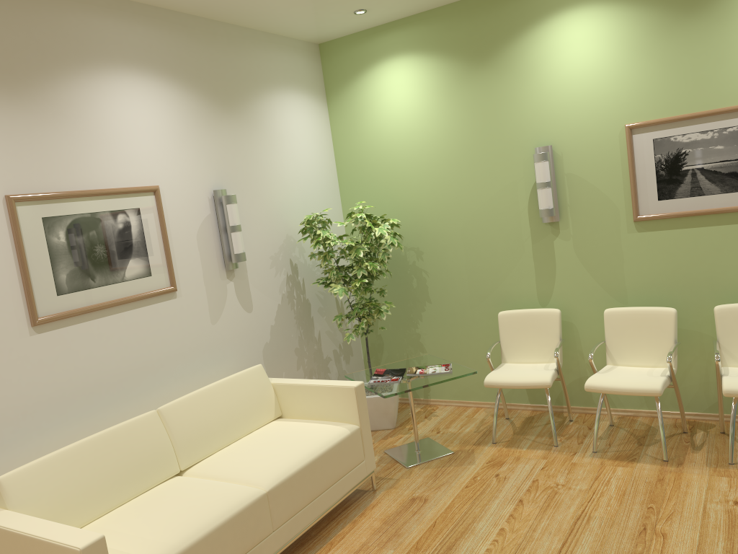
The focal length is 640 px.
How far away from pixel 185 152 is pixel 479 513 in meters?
3.00

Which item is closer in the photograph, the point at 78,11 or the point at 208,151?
the point at 78,11

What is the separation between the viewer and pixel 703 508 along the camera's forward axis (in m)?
3.48

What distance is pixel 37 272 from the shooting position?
11.3 feet

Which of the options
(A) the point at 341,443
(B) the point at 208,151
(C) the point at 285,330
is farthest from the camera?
(C) the point at 285,330

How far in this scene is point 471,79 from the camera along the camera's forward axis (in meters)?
5.10

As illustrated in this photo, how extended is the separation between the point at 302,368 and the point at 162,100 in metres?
2.35

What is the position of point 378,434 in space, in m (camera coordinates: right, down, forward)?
(0.08, 1.29, 5.24)

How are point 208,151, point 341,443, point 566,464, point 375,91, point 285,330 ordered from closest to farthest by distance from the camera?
point 341,443
point 566,464
point 208,151
point 285,330
point 375,91

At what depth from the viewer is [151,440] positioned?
140 inches

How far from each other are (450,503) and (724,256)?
2.52 m

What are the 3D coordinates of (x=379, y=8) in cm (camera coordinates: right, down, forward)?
(8, -208, 495)

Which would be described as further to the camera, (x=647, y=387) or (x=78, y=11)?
(x=647, y=387)

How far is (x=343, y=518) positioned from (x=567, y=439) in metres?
1.77

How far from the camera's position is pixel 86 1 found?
3786mm

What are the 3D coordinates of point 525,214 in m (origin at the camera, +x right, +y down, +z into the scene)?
(1.24, -0.49, 5.06)

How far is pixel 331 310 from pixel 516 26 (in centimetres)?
278

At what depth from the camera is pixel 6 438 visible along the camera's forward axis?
3.25 metres

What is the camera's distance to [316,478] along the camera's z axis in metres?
3.68

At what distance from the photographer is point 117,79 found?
393cm

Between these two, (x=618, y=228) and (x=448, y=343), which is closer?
(x=618, y=228)

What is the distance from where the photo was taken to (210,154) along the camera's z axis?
4561mm

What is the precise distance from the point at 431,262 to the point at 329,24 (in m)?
2.15
